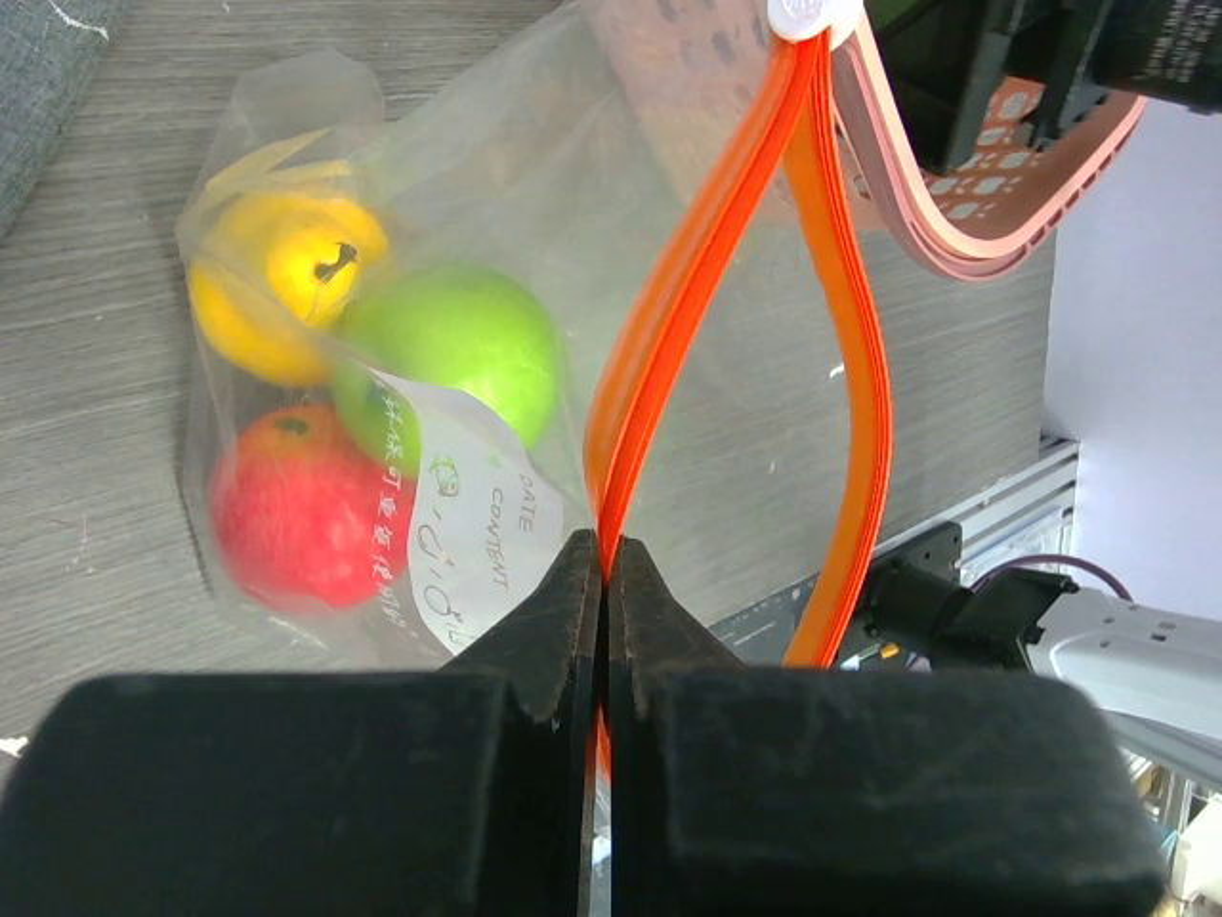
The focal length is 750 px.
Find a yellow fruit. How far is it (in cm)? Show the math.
Location: (287, 253)
Endpoints: (238, 364), (319, 195)
Span in the image = √((319 − 238)² + (364 − 195)²) = 187 px
Actual span ≈ 7.4 cm
Depth = focal length × actual span ÷ span in the image = 750 × 7.4 ÷ 187 = 29.7 cm
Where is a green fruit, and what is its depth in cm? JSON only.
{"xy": [455, 342], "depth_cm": 27.8}
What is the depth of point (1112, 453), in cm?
73.4
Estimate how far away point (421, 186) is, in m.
0.335
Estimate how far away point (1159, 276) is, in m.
0.648
